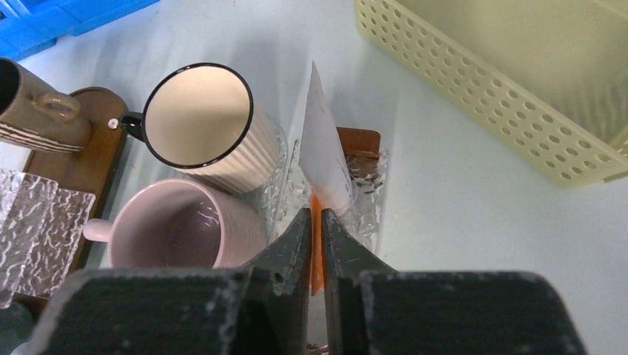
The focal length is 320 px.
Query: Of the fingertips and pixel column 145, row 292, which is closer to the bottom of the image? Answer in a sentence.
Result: Pixel column 145, row 292 is nearer the bottom of the image than the fingertips.
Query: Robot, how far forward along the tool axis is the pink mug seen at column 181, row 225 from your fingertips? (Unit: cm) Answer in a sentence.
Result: The axial distance from the jaws to the pink mug seen at column 181, row 225 is 6.8 centimeters.
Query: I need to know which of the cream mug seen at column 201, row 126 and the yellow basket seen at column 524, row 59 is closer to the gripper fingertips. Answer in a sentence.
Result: Relative to the fingertips, the closer of the cream mug seen at column 201, row 126 and the yellow basket is the cream mug.
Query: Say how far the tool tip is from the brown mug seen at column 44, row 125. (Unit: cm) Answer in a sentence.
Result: The brown mug seen at column 44, row 125 sits 27.7 centimeters from the gripper's fingertips.
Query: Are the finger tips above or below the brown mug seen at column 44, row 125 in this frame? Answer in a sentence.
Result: The finger tips appear below the brown mug seen at column 44, row 125 in the frame.
